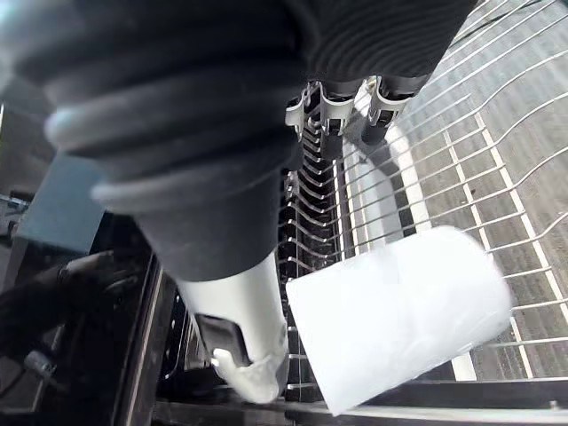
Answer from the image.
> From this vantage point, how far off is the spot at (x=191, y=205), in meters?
0.060
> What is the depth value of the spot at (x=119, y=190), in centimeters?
5.7
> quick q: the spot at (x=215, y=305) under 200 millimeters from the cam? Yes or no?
Yes.
